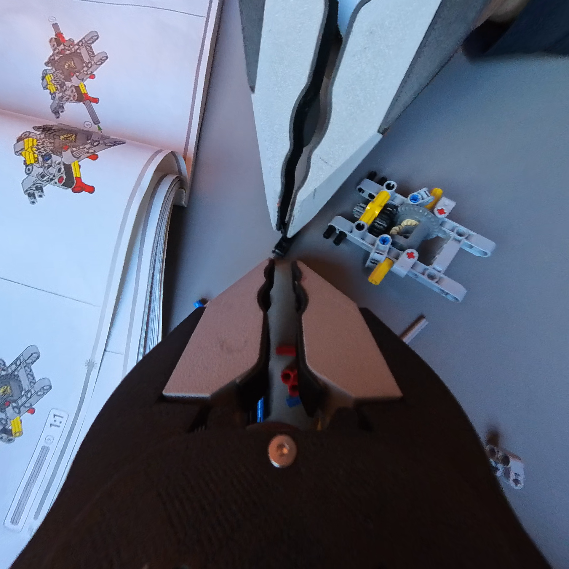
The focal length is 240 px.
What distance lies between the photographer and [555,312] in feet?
0.522

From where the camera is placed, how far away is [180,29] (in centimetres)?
16.8

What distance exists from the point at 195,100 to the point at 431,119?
0.167 metres

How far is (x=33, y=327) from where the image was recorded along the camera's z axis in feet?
0.413

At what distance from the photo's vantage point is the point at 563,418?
0.493 ft

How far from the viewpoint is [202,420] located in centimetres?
6.1

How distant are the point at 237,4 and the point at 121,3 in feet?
0.266

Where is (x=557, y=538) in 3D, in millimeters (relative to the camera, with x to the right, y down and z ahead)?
(161, 150, 141)

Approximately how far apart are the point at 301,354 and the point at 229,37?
0.756ft

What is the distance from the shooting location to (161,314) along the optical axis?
0.135 m

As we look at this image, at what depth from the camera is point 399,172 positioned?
0.548 feet

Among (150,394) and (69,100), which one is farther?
(69,100)

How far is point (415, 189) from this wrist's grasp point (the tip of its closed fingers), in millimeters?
106

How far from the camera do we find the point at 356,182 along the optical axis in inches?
6.49

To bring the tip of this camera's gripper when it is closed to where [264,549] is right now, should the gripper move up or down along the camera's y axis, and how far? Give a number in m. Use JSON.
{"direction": "down", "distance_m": 0.058}

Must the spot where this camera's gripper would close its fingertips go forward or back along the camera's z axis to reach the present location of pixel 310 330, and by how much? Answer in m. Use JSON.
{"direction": "back", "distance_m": 0.068}

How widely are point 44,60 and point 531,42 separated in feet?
1.110

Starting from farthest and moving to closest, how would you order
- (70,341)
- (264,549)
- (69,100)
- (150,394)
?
(69,100), (70,341), (150,394), (264,549)

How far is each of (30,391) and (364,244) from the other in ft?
0.676

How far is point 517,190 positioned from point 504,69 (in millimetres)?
97

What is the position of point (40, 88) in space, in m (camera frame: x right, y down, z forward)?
(-0.161, -0.129, 0.157)

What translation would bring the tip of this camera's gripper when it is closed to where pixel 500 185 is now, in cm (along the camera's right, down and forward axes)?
(15.3, -5.6, 1.7)

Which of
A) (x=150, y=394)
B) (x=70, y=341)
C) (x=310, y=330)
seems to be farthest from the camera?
(x=70, y=341)

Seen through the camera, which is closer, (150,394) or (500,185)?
(150,394)

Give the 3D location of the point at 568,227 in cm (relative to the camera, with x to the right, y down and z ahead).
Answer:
(19.9, -4.0, 16.8)

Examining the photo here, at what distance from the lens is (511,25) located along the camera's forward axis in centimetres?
16.1

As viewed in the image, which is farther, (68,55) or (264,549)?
(68,55)
